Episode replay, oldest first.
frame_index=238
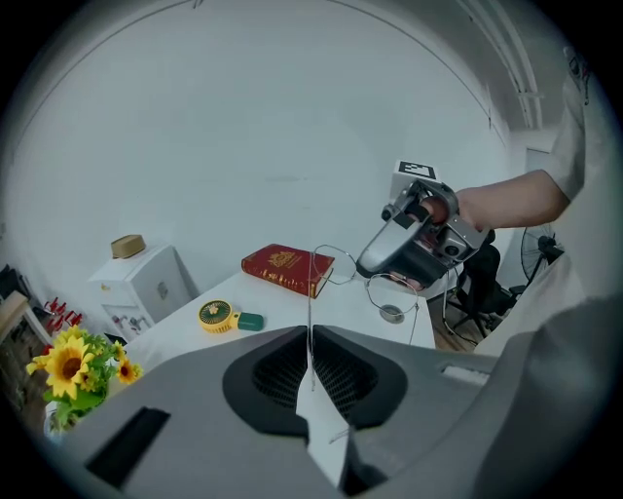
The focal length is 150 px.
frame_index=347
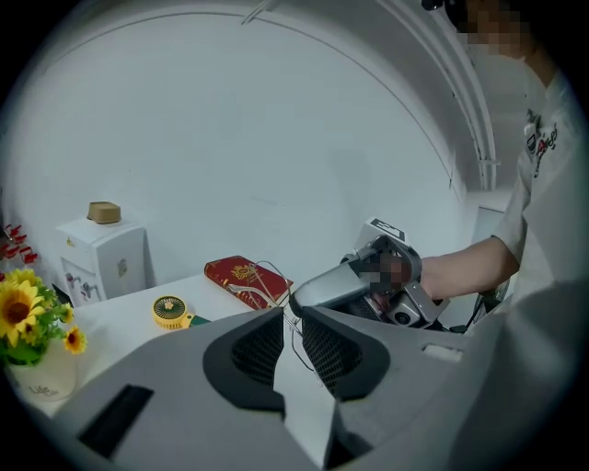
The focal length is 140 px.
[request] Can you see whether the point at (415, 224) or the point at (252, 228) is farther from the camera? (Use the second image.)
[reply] point at (415, 224)
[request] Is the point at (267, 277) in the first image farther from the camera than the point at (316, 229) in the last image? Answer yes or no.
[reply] No
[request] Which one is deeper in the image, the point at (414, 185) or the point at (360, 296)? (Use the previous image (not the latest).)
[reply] point at (360, 296)
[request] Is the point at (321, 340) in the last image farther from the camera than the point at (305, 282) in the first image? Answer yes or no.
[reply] No
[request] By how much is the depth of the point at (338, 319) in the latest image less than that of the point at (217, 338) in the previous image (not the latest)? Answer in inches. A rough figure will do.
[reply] 7
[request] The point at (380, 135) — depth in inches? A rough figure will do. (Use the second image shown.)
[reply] 26
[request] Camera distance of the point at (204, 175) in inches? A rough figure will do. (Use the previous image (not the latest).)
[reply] 18
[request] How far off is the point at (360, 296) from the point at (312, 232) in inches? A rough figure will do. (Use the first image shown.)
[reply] 15
